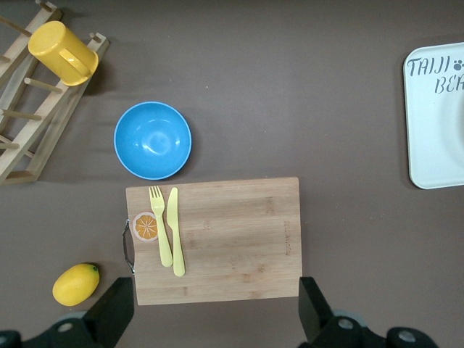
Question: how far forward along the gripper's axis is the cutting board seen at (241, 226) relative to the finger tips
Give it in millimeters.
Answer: 371 millimeters

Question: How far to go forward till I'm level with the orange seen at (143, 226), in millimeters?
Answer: 368 millimeters

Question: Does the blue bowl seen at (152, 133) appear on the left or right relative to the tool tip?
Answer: left

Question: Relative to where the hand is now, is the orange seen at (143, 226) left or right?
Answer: left

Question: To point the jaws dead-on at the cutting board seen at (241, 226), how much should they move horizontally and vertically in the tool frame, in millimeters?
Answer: right: 23 millimeters and down: 65 millimeters

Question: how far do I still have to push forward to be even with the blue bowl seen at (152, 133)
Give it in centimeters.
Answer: 36.8 centimeters

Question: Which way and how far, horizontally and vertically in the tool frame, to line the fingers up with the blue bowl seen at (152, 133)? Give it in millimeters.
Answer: left: 142 millimeters and up: 111 millimeters

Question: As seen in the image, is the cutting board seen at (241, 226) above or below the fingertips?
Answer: above

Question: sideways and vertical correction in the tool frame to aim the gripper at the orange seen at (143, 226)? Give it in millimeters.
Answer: left: 163 millimeters and down: 65 millimeters

